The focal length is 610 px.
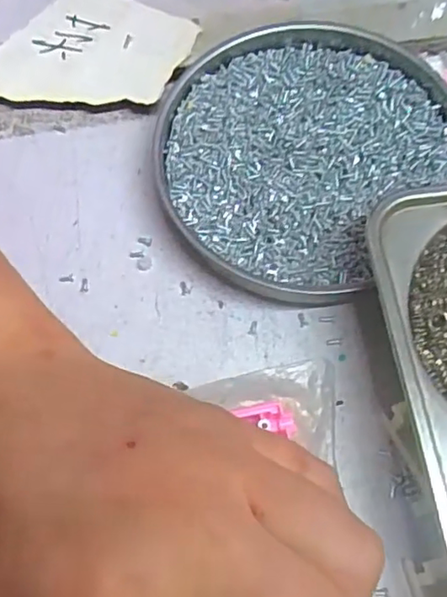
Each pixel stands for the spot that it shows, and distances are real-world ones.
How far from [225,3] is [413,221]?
177 millimetres

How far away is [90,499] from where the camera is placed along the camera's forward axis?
0.443 feet

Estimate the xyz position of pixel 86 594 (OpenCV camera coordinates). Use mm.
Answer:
(-29, 62, 123)

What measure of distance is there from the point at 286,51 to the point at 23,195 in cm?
14.7

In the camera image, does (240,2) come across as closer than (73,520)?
No

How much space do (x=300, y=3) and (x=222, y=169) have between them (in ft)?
0.365

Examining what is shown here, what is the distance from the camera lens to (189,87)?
0.289m

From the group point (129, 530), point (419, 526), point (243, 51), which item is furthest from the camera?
point (243, 51)

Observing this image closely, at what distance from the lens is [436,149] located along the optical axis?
0.921ft

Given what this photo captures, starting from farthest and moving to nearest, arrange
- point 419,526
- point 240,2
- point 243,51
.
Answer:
1. point 240,2
2. point 243,51
3. point 419,526

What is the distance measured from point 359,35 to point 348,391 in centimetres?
17.2

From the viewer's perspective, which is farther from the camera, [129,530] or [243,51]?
[243,51]

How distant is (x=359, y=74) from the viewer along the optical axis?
0.981ft

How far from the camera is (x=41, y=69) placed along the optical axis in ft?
1.019

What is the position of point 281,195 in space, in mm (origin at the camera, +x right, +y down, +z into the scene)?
(26, -47, 282)

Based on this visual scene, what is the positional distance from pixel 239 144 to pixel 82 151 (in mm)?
80

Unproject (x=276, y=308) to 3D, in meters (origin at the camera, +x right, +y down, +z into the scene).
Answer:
(0.023, 0.005, 0.270)

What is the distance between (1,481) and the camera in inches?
5.67

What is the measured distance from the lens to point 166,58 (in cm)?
30.6

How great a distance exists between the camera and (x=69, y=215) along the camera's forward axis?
28.7 cm

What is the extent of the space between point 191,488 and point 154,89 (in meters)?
0.216

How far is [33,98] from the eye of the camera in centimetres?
30.4

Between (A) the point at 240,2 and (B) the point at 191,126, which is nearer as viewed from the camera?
(B) the point at 191,126
